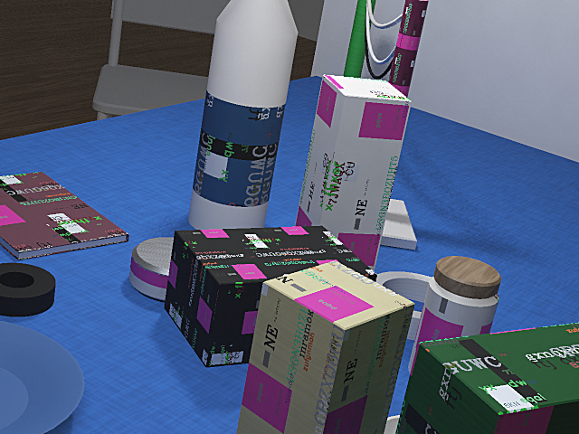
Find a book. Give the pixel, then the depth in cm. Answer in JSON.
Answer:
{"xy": [49, 219], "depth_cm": 108.4}

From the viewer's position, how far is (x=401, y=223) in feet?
4.040

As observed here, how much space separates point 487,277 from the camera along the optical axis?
0.874 meters

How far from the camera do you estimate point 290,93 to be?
176.2 cm

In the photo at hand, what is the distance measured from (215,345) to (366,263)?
248 mm

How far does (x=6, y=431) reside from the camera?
734 millimetres

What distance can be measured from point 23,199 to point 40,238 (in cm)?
10.1

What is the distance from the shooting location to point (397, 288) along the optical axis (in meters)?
1.065

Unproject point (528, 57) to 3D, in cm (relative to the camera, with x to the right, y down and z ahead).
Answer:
(39.3, -26.2, 167.6)

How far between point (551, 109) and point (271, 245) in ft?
2.901

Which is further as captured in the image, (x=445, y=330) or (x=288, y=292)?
(x=445, y=330)

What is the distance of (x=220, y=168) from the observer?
1110 mm

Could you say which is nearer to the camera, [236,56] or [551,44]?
[236,56]

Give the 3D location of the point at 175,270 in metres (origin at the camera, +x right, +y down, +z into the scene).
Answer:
(-0.104, 0.049, 0.932)

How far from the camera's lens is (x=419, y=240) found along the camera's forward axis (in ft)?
4.047

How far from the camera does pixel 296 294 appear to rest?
2.010 feet

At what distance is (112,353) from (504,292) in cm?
46.9

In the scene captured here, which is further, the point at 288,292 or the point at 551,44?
the point at 551,44
